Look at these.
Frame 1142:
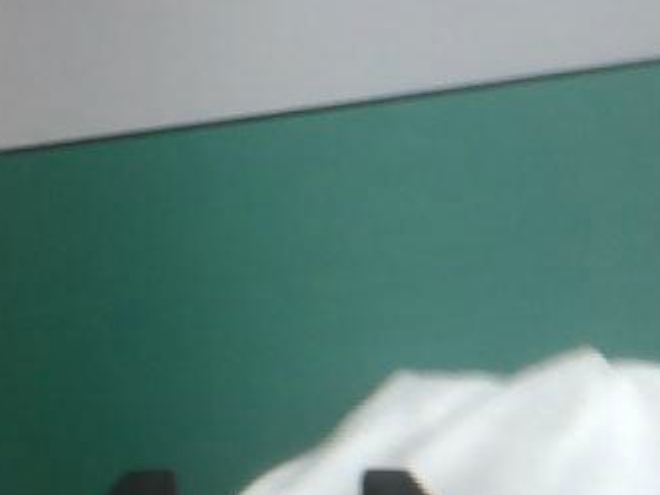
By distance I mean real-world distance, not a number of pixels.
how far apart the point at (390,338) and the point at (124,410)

Looks like 2.5 in.

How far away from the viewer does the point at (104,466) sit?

8.5 in, roughly.

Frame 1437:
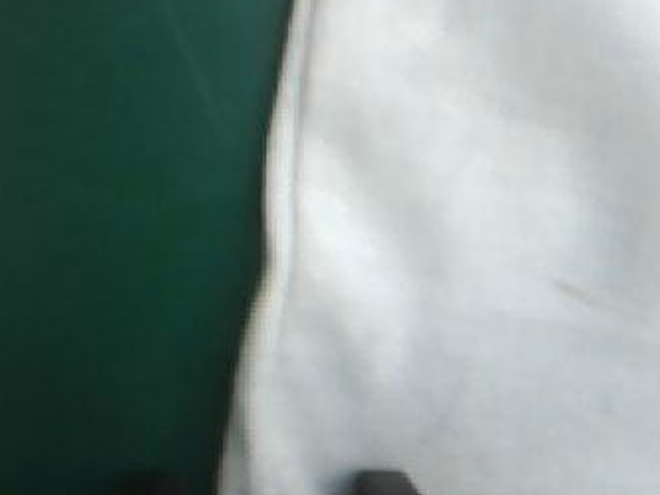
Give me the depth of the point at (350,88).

Close to 4.1 in.

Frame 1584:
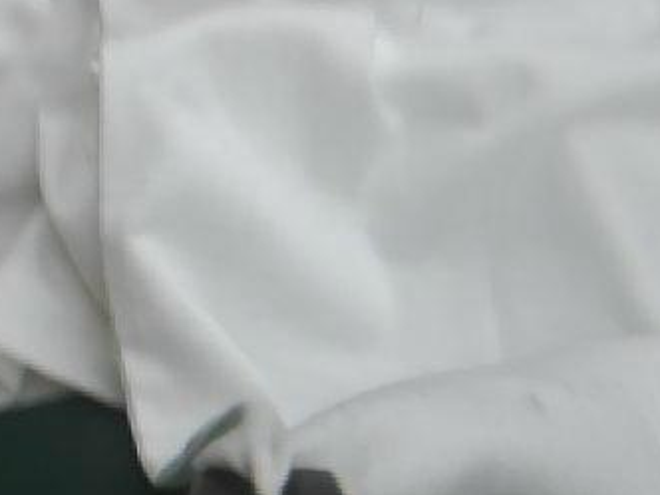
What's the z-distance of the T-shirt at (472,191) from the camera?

About 10.5 in from the camera.

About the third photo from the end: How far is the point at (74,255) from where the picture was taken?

Approximately 9.3 in.

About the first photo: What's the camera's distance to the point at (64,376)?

8.8 in, roughly.

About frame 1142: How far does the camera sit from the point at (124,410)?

About 8.7 in from the camera.

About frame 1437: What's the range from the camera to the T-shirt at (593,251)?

Looks like 4.4 in.

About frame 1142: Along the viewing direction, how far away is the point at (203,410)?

Depth: 8.8 in.

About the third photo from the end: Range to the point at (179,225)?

It's roughly 9.4 in from the lens.

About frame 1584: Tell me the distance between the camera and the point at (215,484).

It's 4.3 in away.

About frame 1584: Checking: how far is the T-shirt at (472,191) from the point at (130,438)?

It comes to 4.4 in.

